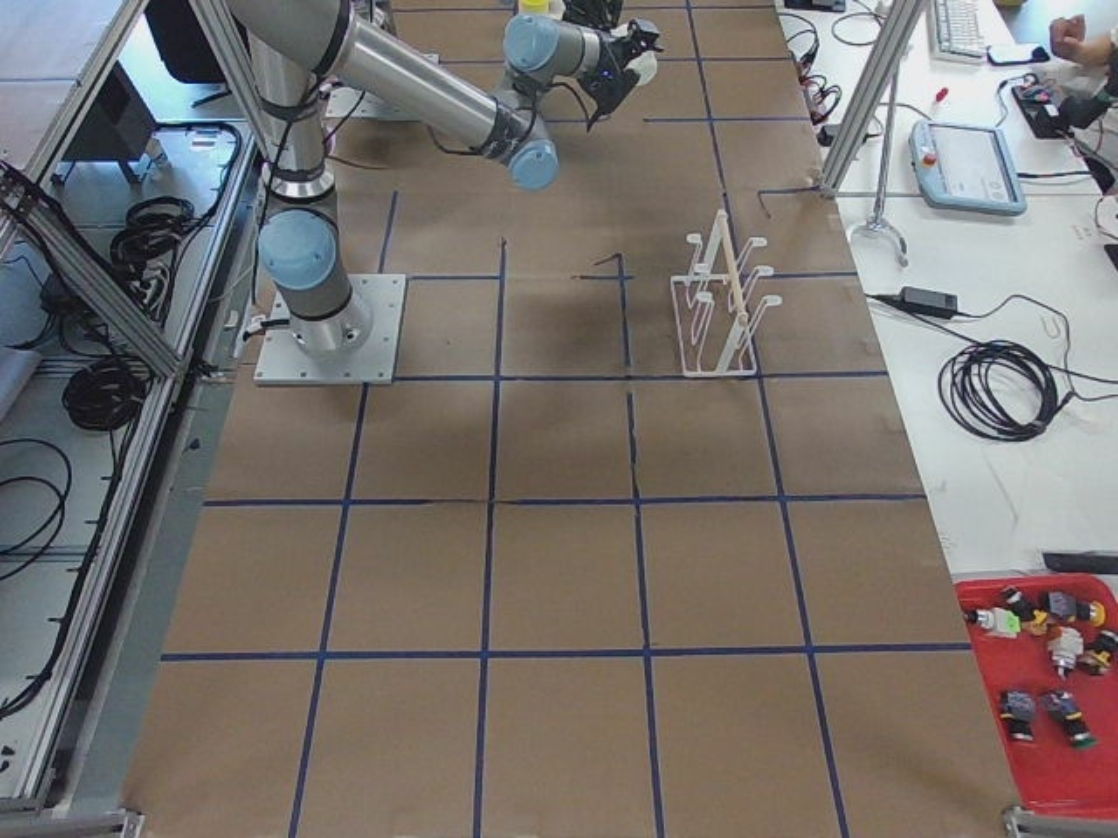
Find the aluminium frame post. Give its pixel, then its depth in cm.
(897, 35), 109.9 cm
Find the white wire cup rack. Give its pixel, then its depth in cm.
(713, 343), 120.2 cm
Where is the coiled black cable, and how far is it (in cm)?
(1005, 391), 123.8 cm
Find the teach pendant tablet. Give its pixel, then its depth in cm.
(963, 164), 152.0 cm
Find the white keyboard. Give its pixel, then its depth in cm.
(956, 35), 176.1 cm
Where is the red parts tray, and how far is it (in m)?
(1045, 646), 1.002 m
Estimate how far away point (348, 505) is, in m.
1.06
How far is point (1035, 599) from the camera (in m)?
1.02
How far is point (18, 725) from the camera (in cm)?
149.4
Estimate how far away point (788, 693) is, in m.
0.91
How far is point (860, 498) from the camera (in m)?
1.06
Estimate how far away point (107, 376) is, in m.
1.95
